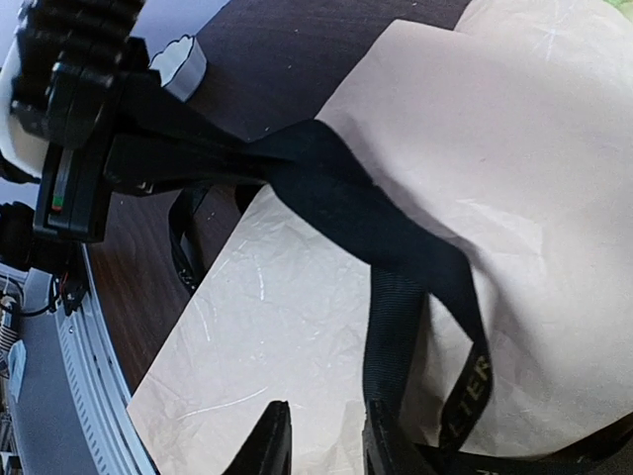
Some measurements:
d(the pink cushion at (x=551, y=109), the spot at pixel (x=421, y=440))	Not in the image.
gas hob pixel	Not found.
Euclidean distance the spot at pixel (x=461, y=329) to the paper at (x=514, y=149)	3.0 in.
